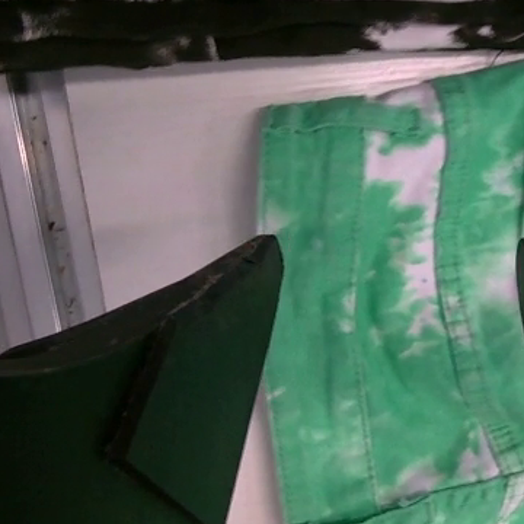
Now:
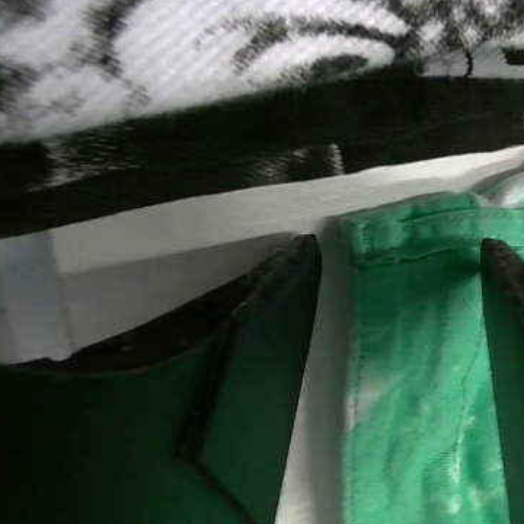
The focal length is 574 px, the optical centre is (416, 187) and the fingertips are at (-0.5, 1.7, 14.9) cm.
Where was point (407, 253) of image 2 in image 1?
[302, 127]
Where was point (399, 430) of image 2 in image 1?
[299, 257]
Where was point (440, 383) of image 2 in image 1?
[327, 225]
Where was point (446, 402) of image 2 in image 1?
[335, 242]
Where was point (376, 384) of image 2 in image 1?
[278, 218]
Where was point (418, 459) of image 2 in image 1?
[315, 283]
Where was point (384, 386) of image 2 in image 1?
[284, 220]
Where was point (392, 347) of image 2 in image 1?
[288, 192]
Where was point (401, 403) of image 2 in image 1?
[298, 237]
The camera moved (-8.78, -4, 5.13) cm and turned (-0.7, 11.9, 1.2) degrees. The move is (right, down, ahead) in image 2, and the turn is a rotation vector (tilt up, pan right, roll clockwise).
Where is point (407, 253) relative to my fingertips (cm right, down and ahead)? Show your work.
Match in image 1: (302, 127)
Lens distortion: small
Without the rotation = (302, 127) rotated by (0.7, -11.9, -1.2) degrees = (169, 119)
Parallax in x = 169 - 407 = -238 px
Pixels from centre = 169 - 416 = -247 px
Depth = (focal length * move right - pixels from centre * move ahead) / parallax = (574 * (-8.78) - (-247) * 5.13) / (-238) = (-5039.72 - (-1267.11)) / (-238) = -3772.61 / (-238) = 15.9 cm
Right of the camera = (x - centre x) * depth / focal length = (407 - 416) * 15.9 / 574 = -0.2 cm
Down from the camera = (y - centre y) * depth / focal length = (253 - 187) * 15.9 / 574 = 1.8 cm
From the fingertips = (right, down, depth) - fingertips = (-0.2, 1.8, 15.9) - (-0.5, 1.7, 14.9) = (0.3, 0.1, 1.0) cm
Would closing now pinch that exact spot? yes
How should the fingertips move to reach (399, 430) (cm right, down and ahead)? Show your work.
Match in image 1: (299, 257)
Lens distortion: small
Without the rotation = (299, 257) rotated by (0.7, -11.9, -1.2) degrees = (169, 258)
Parallax in x = 169 - 399 = -230 px
Pixels from centre = 169 - 416 = -247 px
Depth = (focal length * move right - pixels from centre * move ahead) / parallax = (574 * (-8.78) - (-247) * 5.13) / (-230) = (-5039.72 - (-1267.11)) / (-230) = -3772.61 / (-230) = 16.4 cm
Right of the camera = (x - centre x) * depth / focal length = (399 - 416) * 16.4 / 574 = -0.5 cm
Down from the camera = (y - centre y) * depth / focal length = (430 - 187) * 16.4 / 574 = 6.9 cm
From the fingertips = (right, down, depth) - fingertips = (-0.5, 6.9, 16.4) - (-0.5, 1.7, 14.9) = (0.0, 5.2, 1.5) cm
Would closing now pinch that exact spot? no
